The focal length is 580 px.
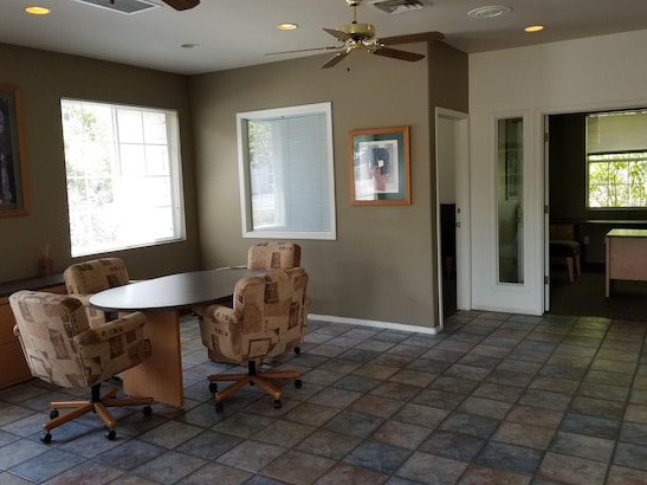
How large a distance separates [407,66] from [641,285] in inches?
170

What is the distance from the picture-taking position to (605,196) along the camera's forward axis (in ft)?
28.2

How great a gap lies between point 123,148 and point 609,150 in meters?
6.74

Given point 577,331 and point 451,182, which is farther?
point 451,182

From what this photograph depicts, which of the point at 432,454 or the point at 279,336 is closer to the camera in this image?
the point at 432,454

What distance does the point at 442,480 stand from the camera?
277 cm

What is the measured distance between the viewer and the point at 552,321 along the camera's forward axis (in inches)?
221

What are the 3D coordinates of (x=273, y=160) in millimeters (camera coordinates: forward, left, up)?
(6221, 531, 879)

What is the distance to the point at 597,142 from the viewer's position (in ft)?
28.2

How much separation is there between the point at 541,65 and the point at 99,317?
178 inches

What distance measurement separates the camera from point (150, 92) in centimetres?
610

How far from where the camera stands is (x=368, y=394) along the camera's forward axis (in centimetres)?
391

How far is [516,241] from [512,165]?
79 centimetres

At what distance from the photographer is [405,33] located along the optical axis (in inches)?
189

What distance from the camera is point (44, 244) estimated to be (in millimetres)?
5086

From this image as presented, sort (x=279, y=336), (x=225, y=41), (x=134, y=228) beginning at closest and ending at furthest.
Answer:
1. (x=279, y=336)
2. (x=225, y=41)
3. (x=134, y=228)

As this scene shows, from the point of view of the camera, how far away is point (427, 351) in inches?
188

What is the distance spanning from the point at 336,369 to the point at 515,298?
7.95 ft

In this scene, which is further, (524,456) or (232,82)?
(232,82)

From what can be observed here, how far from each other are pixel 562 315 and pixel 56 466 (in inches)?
186

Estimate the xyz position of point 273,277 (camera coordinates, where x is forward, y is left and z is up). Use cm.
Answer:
(363, 31, -22)

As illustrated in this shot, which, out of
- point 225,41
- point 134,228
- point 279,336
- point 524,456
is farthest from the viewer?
point 134,228

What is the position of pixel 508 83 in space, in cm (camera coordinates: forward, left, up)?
(573, -182, 157)
